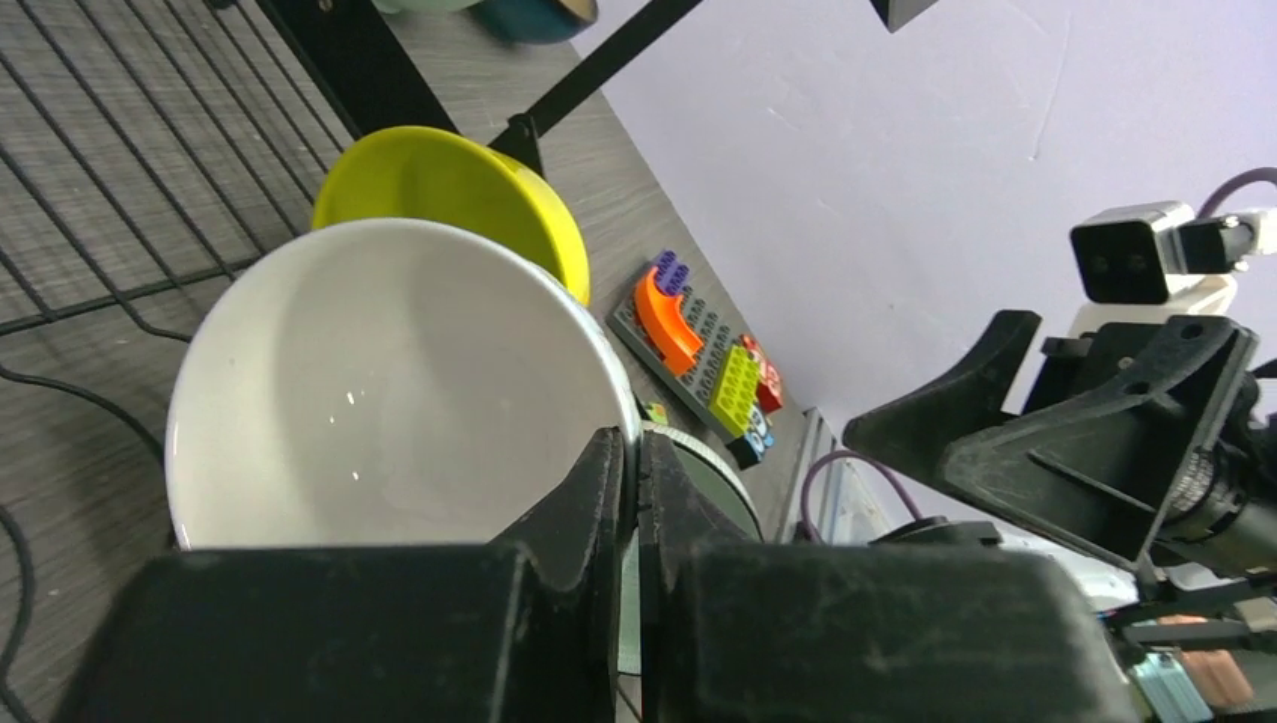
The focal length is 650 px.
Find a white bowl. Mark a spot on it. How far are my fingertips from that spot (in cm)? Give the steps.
Where the fingertips would meet: at (627, 443), depth ≈ 14.9 cm
White bowl: at (401, 380), depth ≈ 17.5 cm
Ahead = object depth − fingertip depth = 17.5 − 14.9 = 2.6 cm
Right of the fingertips ≈ -6.1 cm
Down from the fingertips ≈ -1.4 cm
Total distance = √(ahead² + right² + down²) = √(2.6² + (-6.1)² + (-1.4)²) = 6.8 cm
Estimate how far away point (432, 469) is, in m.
0.179
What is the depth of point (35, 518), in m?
0.169
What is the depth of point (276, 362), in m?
0.165
